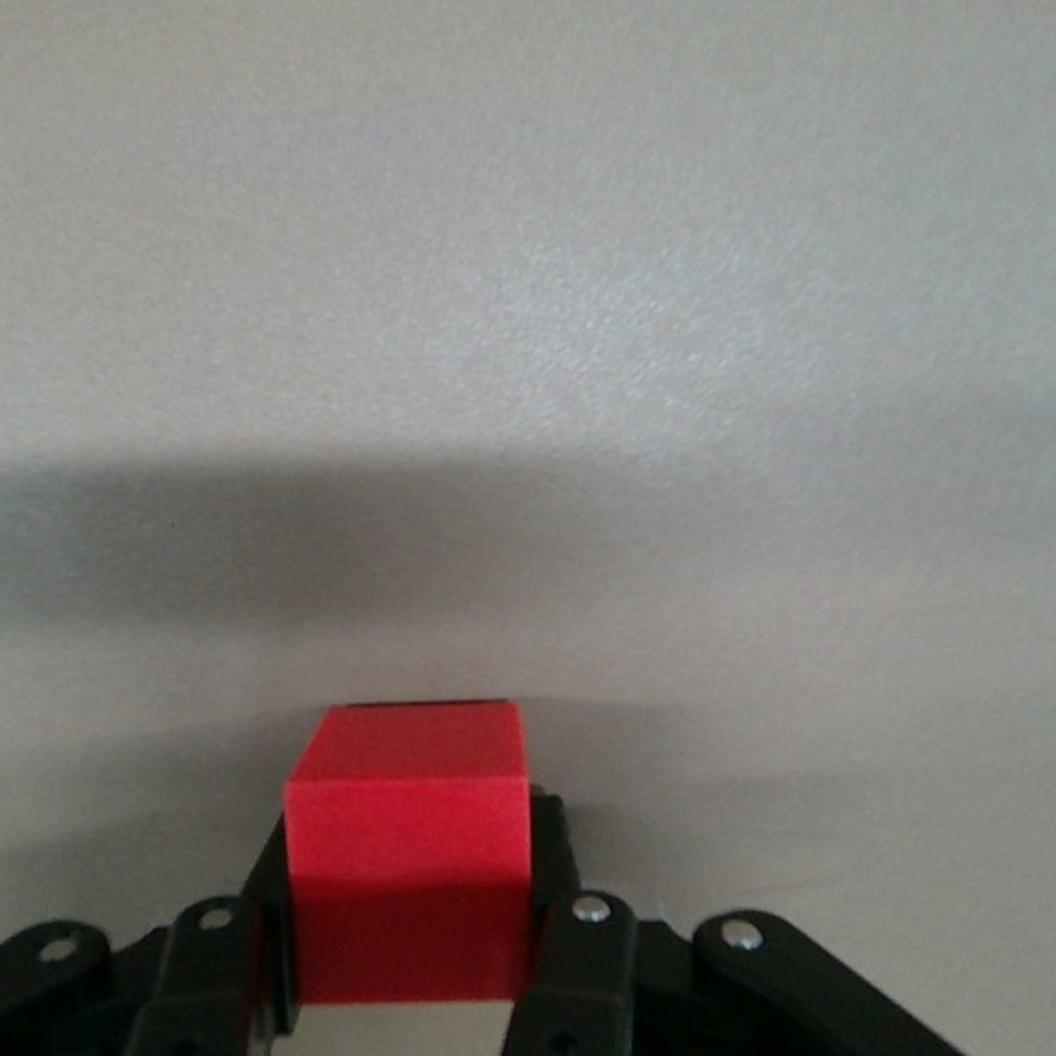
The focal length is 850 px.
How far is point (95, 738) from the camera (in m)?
0.153
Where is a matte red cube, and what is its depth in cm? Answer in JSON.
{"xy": [403, 793], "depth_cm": 11.9}
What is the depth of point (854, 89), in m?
0.145
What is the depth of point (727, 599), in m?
0.154
